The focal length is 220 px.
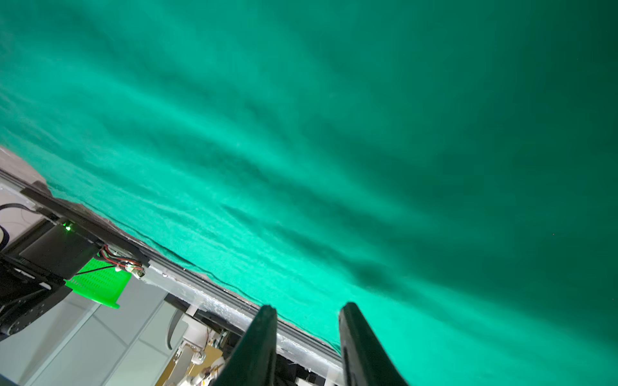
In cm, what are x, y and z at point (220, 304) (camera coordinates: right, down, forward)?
(-14.4, 17.3, 35.6)

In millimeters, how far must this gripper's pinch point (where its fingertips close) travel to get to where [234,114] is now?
83

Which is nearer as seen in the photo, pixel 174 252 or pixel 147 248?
pixel 174 252

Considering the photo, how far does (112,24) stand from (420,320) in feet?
0.470

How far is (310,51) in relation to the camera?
0.126 ft

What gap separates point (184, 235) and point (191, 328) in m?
0.944

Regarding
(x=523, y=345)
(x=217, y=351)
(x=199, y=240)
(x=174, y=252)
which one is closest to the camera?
(x=523, y=345)

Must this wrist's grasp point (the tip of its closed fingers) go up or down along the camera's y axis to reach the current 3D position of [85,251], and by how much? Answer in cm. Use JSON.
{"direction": "down", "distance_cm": 3.4}

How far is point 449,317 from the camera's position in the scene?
90 millimetres

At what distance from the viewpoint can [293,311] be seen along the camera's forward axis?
0.660 ft

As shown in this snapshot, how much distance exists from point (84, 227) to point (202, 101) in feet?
1.344

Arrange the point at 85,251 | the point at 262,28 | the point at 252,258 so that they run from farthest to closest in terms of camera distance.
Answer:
the point at 85,251, the point at 252,258, the point at 262,28

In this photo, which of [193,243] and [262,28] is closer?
[262,28]

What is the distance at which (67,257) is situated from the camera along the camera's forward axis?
311 millimetres

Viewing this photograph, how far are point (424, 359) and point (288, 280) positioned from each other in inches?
4.06

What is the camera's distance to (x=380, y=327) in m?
0.132

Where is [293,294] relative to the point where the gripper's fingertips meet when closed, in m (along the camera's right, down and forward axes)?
(-0.011, 0.019, 0.062)

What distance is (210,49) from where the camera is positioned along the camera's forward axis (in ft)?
0.139

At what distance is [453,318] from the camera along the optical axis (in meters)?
0.089

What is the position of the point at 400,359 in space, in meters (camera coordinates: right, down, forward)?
(0.070, 0.118, 0.163)

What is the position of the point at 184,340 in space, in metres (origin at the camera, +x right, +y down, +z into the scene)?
(-0.492, 0.552, 0.861)

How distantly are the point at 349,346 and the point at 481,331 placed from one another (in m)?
0.055

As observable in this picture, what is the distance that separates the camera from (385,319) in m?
0.120

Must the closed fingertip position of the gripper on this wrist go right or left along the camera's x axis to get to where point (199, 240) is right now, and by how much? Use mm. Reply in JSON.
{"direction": "left", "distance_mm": 78}

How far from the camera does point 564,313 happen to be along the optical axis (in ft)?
0.206

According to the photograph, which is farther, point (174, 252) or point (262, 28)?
point (174, 252)

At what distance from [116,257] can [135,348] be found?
216.9 cm
